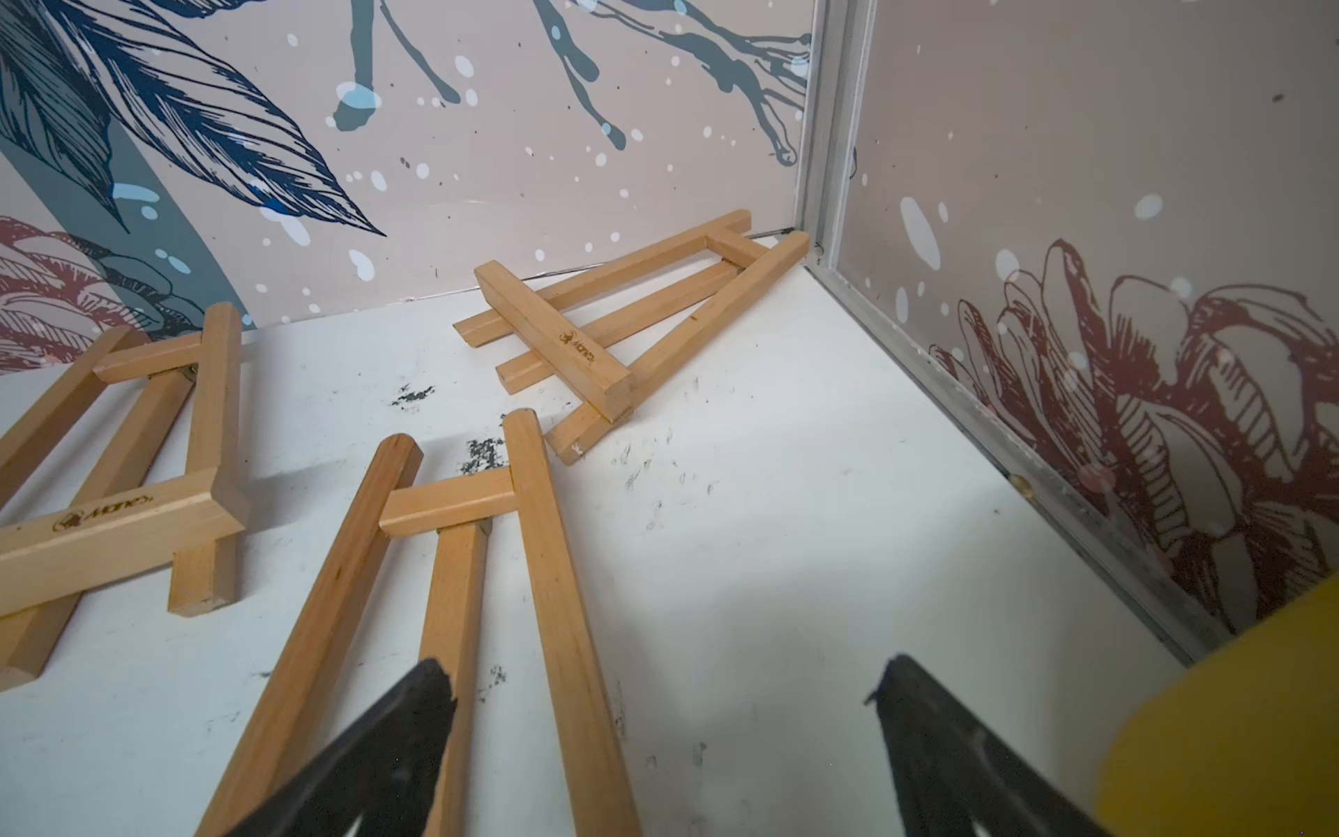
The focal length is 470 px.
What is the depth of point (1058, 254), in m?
0.265
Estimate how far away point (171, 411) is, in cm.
32.9
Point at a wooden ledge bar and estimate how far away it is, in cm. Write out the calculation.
Location: (471, 498)
Opposite edges: (380, 518), (512, 489)
Apparent size = √((512 - 380)² + (518 - 489)²) = 135 px
Real size ≈ 6.2 cm
Distance = focal length · real size / apparent size = 470 · 6.2 / 135 = 21.6 cm
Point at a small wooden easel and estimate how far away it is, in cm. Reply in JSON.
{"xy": [127, 527], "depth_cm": 21.2}
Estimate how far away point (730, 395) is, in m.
0.313
